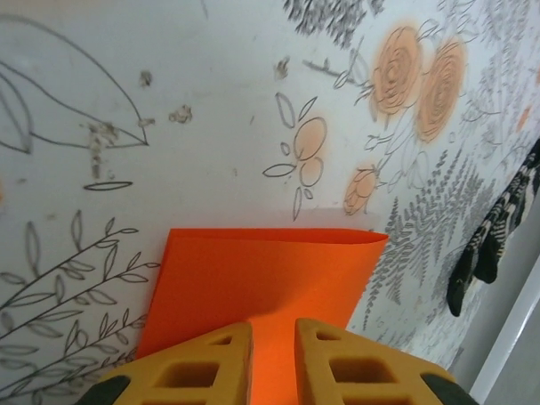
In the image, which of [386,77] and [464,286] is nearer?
[386,77]

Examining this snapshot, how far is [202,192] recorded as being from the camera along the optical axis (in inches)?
2.90

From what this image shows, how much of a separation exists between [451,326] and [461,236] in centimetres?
20.3

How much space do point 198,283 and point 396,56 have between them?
0.09 m

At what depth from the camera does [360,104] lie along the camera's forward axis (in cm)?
10.3

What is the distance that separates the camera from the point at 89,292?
6.4cm

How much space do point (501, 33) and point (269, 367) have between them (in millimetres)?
178

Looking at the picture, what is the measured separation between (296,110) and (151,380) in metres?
0.07

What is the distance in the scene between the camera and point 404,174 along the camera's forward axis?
145mm

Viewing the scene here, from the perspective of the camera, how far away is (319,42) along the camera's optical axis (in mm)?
82

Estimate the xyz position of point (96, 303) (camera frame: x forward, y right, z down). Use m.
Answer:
(0.066, -0.033, 0.019)

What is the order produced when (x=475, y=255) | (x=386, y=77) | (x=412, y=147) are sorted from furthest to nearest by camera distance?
1. (x=475, y=255)
2. (x=412, y=147)
3. (x=386, y=77)

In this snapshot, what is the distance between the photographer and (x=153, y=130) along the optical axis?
0.200 ft

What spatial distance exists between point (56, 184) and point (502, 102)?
9.38 inches

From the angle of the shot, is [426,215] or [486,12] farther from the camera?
[426,215]

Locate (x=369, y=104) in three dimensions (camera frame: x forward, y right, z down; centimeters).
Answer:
(10.7, 3.0, -3.0)

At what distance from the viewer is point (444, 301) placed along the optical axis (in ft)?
1.04

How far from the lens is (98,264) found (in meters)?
0.06

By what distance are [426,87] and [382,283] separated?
0.10 m

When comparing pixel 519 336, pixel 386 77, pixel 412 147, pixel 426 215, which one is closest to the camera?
pixel 386 77

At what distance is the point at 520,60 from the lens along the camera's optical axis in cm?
20.3

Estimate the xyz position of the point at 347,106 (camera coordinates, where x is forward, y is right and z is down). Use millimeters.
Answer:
(99, 22, -27)

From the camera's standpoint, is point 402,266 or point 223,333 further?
point 402,266
